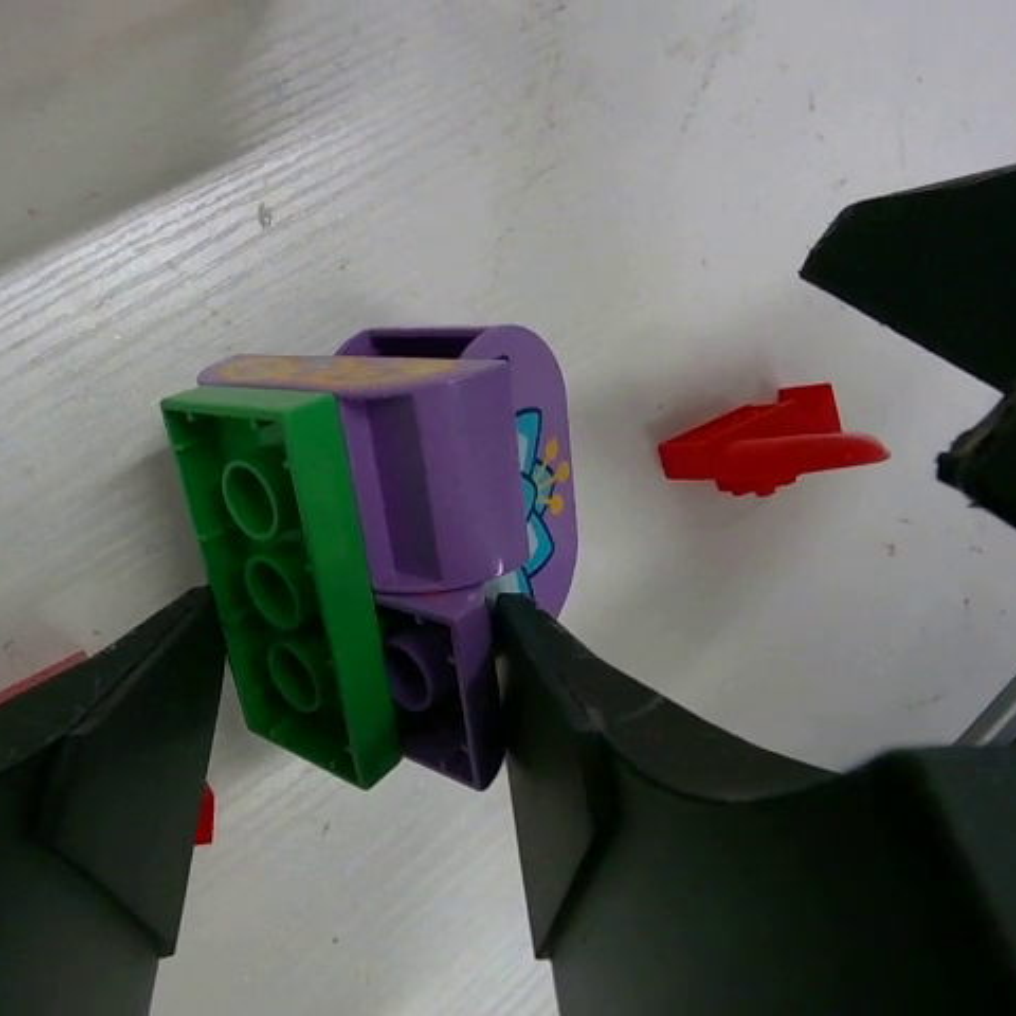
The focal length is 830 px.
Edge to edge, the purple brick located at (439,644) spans 1.6 cm.
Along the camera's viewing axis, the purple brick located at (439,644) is 12.6 cm out.
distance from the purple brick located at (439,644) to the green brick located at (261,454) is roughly 3.9 cm
